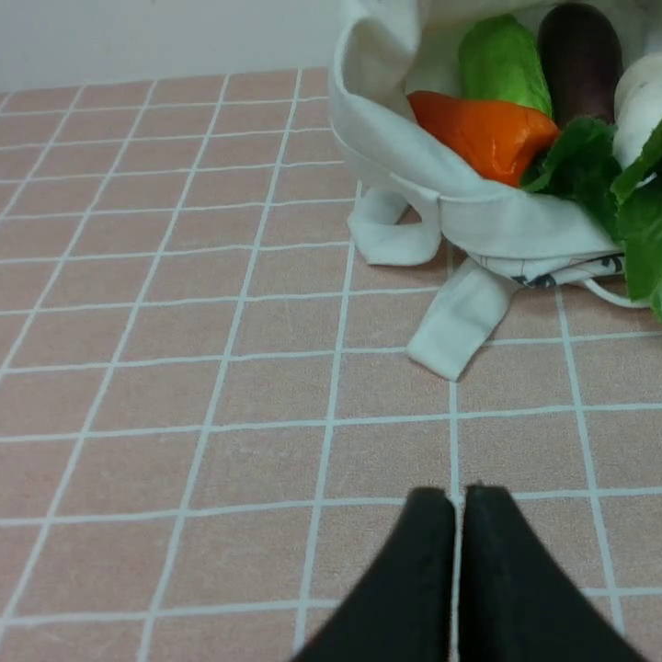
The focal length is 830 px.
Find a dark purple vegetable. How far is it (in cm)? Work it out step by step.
Location: (577, 35)
Edges: (542, 66), (622, 61)
Span in pixels = sqrt((622 - 542)^2 + (66 - 61)^2) = 80 px
True span: about 4.1 cm
Depth = focal length * true span / span in pixels = 830 * 4.1 / 80 = 42.5 cm
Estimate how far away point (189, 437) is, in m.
0.315
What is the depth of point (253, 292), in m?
0.378
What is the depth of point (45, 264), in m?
0.406
